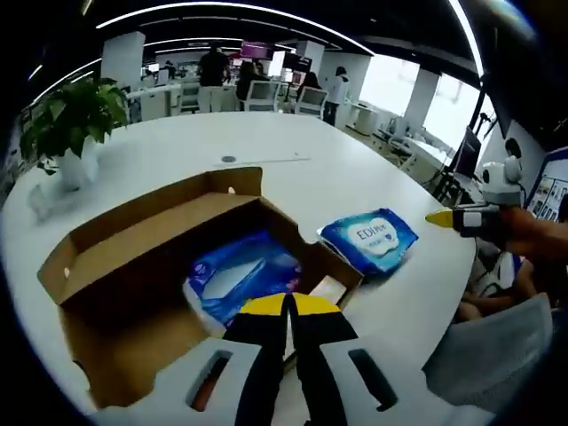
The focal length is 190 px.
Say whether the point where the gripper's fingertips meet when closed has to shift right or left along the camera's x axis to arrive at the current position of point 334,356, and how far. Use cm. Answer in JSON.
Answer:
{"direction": "right", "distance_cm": 1.7}

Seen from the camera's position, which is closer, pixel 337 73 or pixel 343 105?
pixel 337 73

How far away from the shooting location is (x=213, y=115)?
30.94 inches

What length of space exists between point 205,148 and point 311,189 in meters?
0.34

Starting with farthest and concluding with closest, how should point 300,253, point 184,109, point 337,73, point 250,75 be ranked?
point 337,73 → point 184,109 → point 250,75 → point 300,253

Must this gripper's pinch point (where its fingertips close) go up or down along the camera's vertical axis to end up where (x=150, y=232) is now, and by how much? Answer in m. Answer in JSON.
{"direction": "up", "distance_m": 0.025}

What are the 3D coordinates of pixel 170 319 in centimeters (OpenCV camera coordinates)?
(-14.2, 12.7, 16.0)

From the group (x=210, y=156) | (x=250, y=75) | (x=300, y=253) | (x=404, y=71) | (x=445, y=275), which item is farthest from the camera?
(x=404, y=71)

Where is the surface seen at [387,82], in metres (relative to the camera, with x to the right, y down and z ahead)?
(2.690, -3.570, 3.786)

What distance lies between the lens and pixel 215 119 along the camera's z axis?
738mm

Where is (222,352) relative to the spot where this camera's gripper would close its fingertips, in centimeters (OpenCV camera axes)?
(-2.2, 0.0, -7.5)

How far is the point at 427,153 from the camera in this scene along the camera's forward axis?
1.62 metres

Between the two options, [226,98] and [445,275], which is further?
[226,98]

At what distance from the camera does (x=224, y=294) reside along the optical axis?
0.499ft

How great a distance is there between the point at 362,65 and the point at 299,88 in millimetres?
3468

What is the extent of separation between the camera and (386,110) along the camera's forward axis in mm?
4082

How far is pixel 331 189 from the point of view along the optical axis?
1.464ft

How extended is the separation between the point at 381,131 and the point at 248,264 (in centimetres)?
471.7

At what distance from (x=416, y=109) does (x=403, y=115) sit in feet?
1.45

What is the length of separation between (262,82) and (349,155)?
7.173 ft

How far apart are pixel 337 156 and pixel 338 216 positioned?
1.100 feet

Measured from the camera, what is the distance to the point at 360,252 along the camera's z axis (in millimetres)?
256

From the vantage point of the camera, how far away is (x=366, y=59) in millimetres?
3894

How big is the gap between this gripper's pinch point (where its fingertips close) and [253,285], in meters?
0.06

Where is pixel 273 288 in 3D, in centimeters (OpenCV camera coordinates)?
(-1.8, 8.3, 18.9)

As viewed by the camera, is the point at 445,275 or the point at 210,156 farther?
the point at 210,156

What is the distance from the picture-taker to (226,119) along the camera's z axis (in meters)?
0.75
